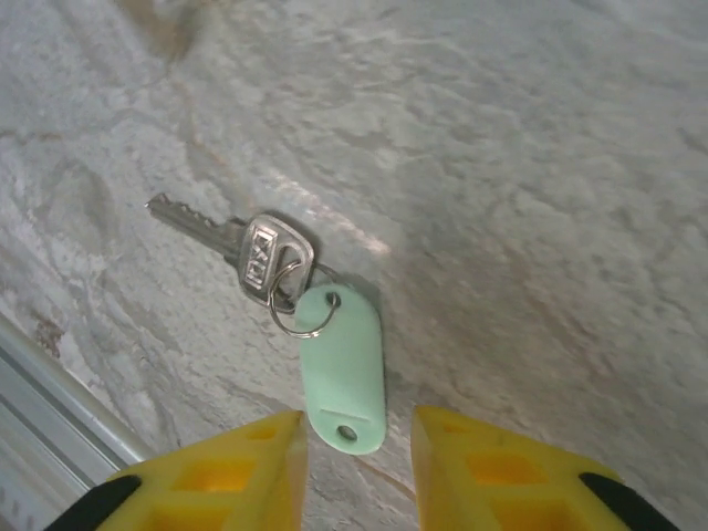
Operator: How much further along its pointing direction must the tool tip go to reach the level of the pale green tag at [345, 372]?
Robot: 1.3cm
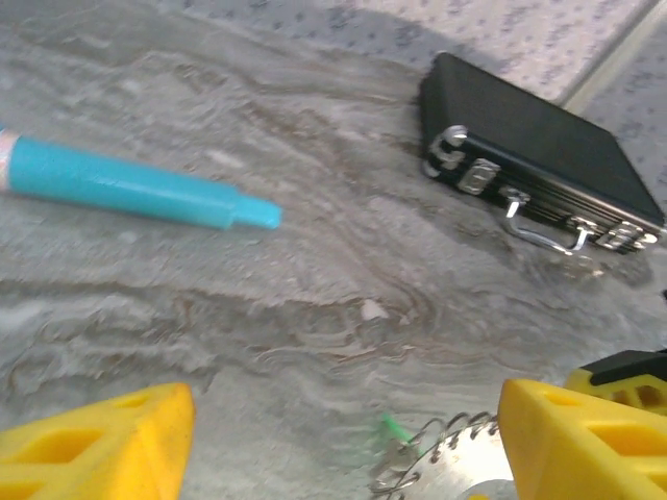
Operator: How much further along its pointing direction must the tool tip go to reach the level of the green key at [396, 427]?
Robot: 11.8cm
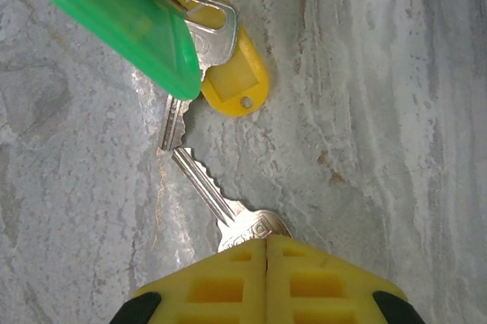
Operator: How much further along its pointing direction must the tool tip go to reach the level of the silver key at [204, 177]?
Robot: 2.8cm
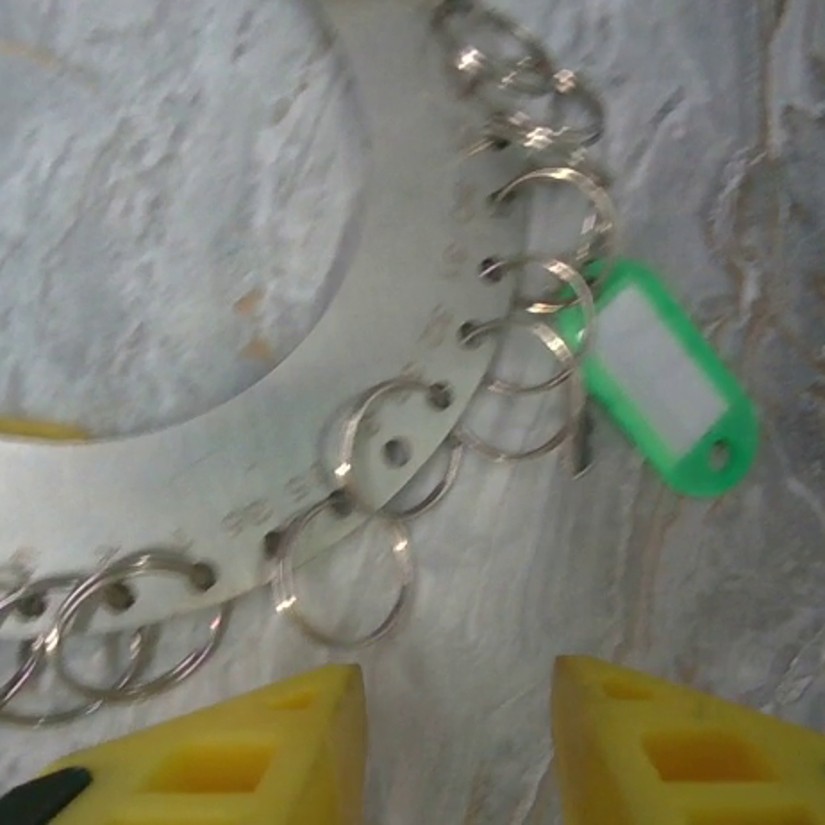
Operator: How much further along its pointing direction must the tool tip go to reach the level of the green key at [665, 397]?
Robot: 4.7cm
